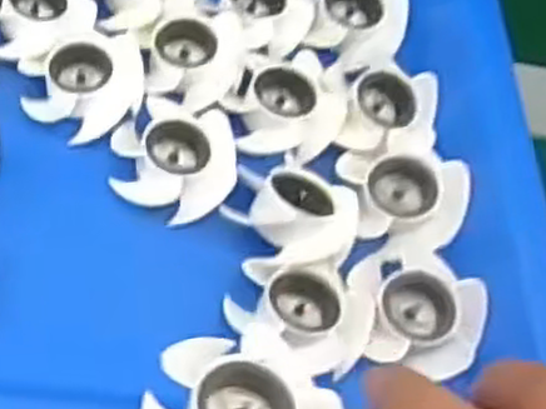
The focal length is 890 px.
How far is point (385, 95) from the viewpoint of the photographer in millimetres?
354

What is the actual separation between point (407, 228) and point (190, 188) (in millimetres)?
74

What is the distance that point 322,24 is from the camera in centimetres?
36.2

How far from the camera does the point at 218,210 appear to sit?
12.31 inches

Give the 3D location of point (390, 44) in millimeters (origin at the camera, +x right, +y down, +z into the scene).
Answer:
(41, -60, 357)

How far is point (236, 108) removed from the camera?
331mm

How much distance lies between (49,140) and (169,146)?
1.70 inches

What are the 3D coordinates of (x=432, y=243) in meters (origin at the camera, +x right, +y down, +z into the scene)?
(0.050, 0.013, 0.325)

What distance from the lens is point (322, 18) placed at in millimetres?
362

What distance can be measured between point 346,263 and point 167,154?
71 millimetres

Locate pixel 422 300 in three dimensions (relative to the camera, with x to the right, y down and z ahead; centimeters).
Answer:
(4.6, 3.2, 31.8)

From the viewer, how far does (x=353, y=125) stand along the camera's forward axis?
1.118 feet

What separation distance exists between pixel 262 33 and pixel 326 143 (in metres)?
0.05

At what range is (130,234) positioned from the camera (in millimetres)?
308

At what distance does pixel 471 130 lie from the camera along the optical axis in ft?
1.14

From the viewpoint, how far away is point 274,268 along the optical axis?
300 millimetres

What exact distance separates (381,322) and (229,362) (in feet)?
0.32
